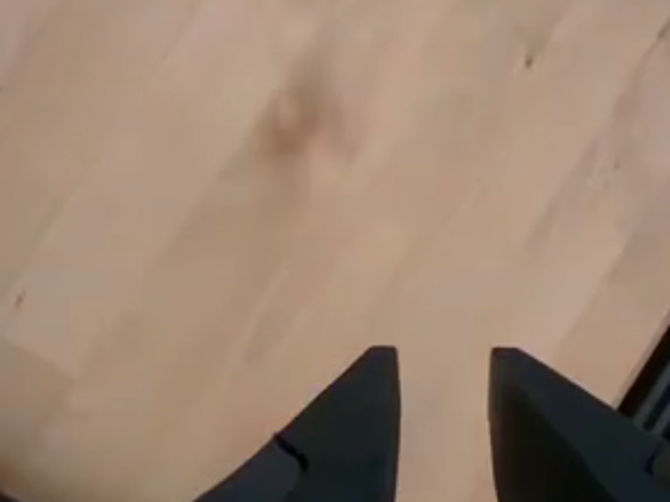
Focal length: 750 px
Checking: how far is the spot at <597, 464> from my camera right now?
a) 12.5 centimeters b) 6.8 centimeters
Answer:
b
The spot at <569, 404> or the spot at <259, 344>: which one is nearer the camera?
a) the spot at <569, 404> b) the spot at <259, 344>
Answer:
a
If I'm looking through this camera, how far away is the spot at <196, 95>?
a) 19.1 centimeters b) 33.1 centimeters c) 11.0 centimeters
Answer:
b
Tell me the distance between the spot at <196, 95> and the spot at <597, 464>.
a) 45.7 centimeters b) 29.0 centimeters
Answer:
b
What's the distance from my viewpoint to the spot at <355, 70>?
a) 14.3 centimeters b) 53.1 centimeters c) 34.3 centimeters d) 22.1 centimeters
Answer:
c
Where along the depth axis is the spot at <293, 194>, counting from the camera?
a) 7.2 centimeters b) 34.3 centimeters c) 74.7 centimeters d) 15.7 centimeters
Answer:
b
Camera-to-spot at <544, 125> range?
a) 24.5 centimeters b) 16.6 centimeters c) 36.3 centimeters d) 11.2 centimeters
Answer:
c
